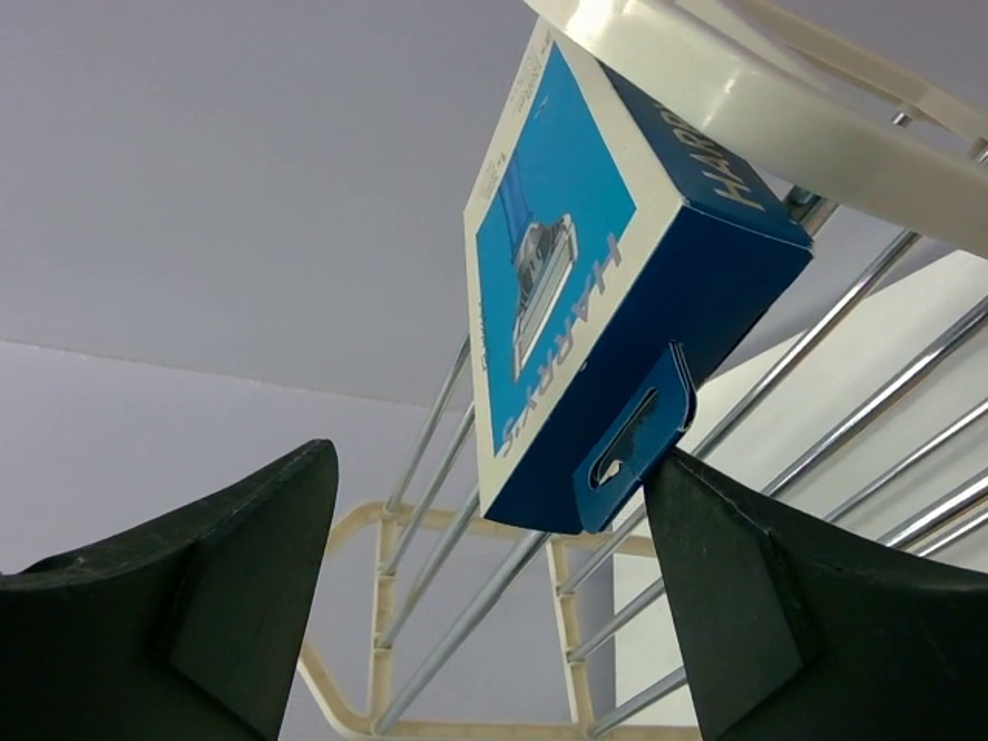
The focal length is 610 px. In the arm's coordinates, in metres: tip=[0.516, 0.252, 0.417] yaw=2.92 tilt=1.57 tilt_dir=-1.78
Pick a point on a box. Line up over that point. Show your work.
Box: pixel (629, 247)
Going straight down, the gripper lands at: (598, 468)
Offset right in the image: about 0.047 m
Offset up in the image: about 0.030 m
Image right, in the arm's axes = (cos(yaw), sin(yaw)) = (cos(2.92), sin(2.92)) = (-0.976, 0.220)
Image up, in the arm's axes = (-sin(yaw), cos(yaw)) = (-0.220, -0.976)
Move = offset right * image right + offset up * image up = 0.047 * (-0.976, 0.220) + 0.030 * (-0.220, -0.976) = (-0.052, -0.019) m
New position = tip + move = (0.516, 0.252) + (-0.052, -0.019) = (0.464, 0.233) m
Length of the move = sqrt((-0.052)^2 + (-0.019)^2) = 0.055 m
Lined up already (within 0.02 m)? 0.055 >= 0.02, so no
